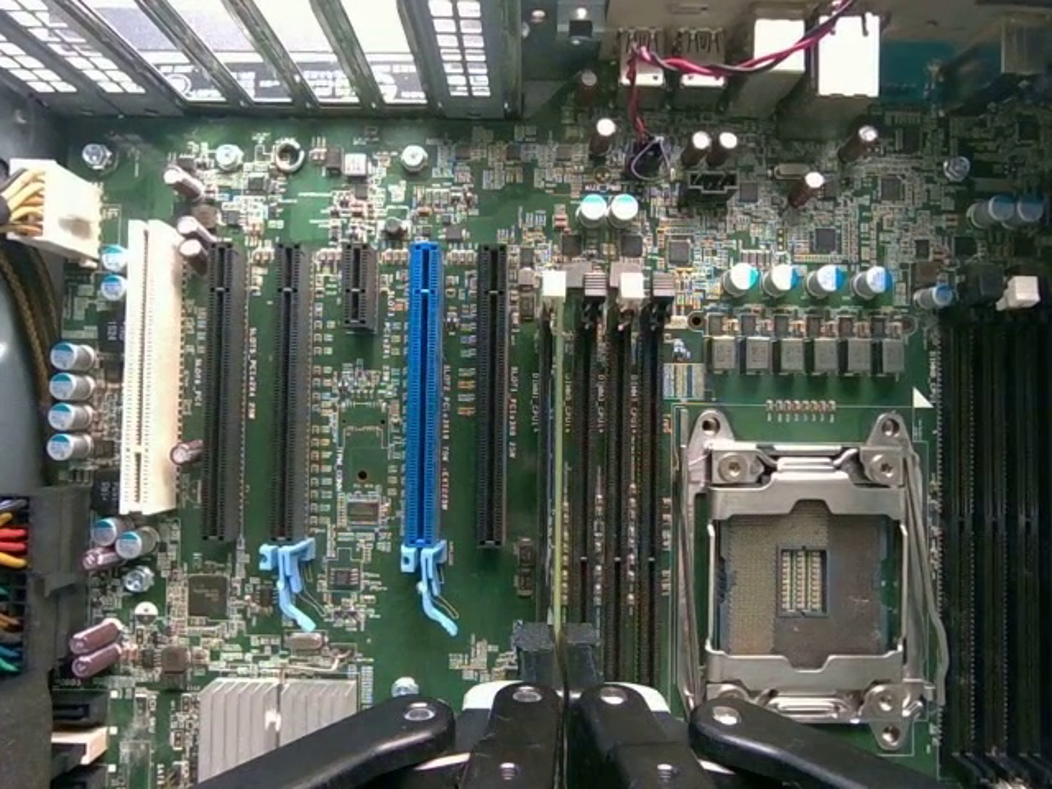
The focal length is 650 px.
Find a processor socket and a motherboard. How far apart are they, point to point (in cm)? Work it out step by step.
Processor socket: pixel (804, 561), depth ≈ 19.7 cm
Motherboard: pixel (364, 198), depth ≈ 20.3 cm
Difference in the image plane ≈ 17.7 cm
Depth difference = 20.3 - 19.7 = 0.6 cm
Total distance = √(difference in the image plane² + depth difference²) = √(17.7² + 0.6²) = 17.7 cm
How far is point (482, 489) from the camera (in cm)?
19.5
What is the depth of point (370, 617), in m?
0.20
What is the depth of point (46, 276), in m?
0.19
